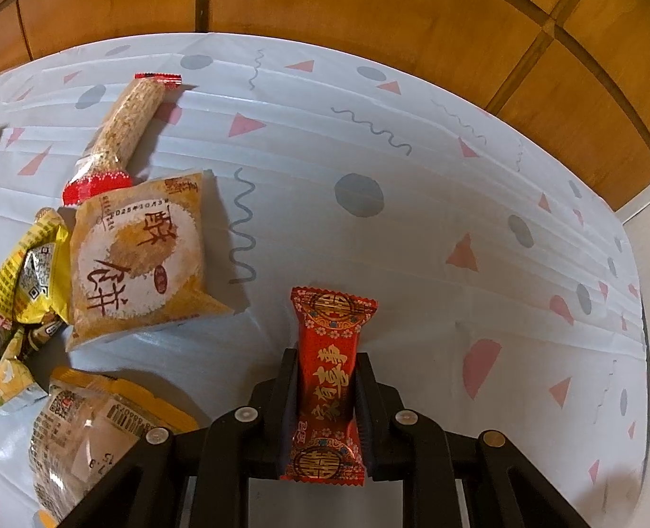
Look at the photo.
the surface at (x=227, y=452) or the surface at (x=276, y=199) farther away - The surface at (x=276, y=199)
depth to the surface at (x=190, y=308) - 10 cm
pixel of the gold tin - Not in the image
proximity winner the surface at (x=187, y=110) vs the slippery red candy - The slippery red candy
